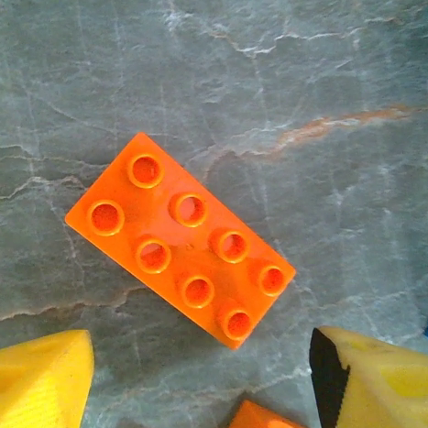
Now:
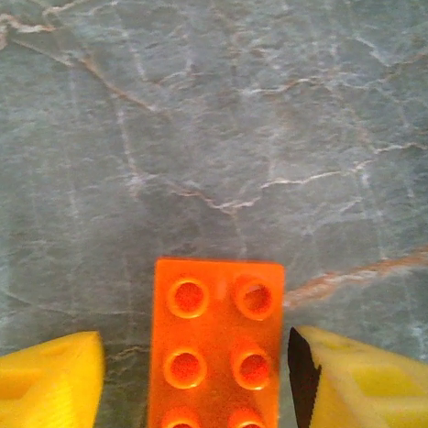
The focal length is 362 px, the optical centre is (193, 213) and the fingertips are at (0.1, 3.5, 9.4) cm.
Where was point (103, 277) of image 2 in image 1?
[142, 101]
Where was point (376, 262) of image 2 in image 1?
[359, 112]
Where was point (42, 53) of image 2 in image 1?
out of view
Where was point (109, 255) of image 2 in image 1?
[148, 81]
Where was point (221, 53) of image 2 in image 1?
out of view
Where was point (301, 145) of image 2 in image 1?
[310, 6]
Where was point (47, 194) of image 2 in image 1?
[92, 18]
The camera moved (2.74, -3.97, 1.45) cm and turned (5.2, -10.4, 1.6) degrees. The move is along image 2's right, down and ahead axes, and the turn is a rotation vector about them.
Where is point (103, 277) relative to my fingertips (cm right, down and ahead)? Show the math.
Match in image 1: (142, 101)
Lens distortion: small
Without the rotation = (142, 101) rotated by (-5.2, 10.4, -1.6) degrees = (206, 138)
Parallax in y = 138 - 277 = -139 px
Pixels from centre = 138 - 213 = -75 px
Depth = (focal length * move down - pixels from centre * move ahead) / parallax = (362 * (-3.97) - (-75) * 1.45) / (-139) = (-1437.14 - (-108.75)) / (-139) = -1328.39 / (-139) = 9.6 cm
Right of the camera = (x - centre x) * depth / focal length = (103 - 193) * 9.6 / 362 = -2.4 cm
Down from the camera = (y - centre y) * depth / focal length = (277 - 213) * 9.6 / 362 = 1.7 cm
Offset = (right, down, depth) - fingertips = (-2.4, 1.7, 9.6) - (0.1, 3.5, 9.4) = (-2.5, -1.8, 0.2) cm
If I closed now, would that point be between the fingertips? maybe
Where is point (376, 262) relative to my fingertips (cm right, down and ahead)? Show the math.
Match in image 1: (359, 112)
Lens distortion: small
Without the rotation = (359, 112) rotated by (-5.2, 10.4, -1.6) degrees = (439, 132)
Parallax in y = 132 - 262 = -130 px
Pixels from centre = 132 - 213 = -81 px
Depth = (focal length * move down - pixels from centre * move ahead) / parallax = (362 * (-3.97) - (-81) * 1.45) / (-130) = (-1437.14 - (-117.45)) / (-130) = -1319.69 / (-130) = 10.2 cm
Right of the camera = (x - centre x) * depth / focal length = (376 - 193) * 10.2 / 362 = 5.2 cm
Down from the camera = (y - centre y) * depth / focal length = (262 - 213) * 10.2 / 362 = 1.4 cm
Offset = (right, down, depth) - fingertips = (5.2, 1.4, 10.2) - (0.1, 3.5, 9.4) = (5.1, -2.1, 0.8) cm
If I closed now, would that point be between the fingertips? no
